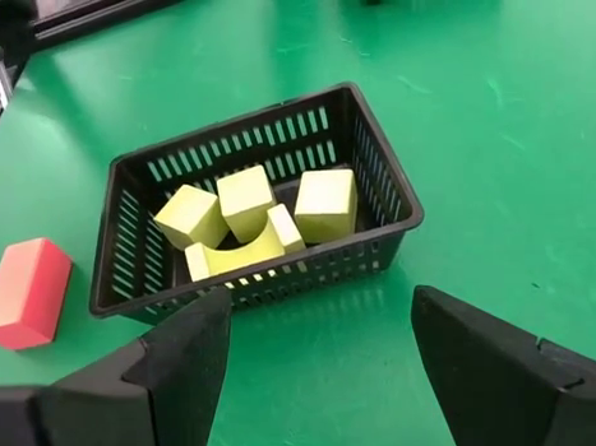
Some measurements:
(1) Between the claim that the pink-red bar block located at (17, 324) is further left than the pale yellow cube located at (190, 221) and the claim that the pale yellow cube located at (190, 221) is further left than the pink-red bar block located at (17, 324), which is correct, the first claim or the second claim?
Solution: the first claim
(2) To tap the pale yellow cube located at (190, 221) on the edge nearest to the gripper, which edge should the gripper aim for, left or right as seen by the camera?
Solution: right
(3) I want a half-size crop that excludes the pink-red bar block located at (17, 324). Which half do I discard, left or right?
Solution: left
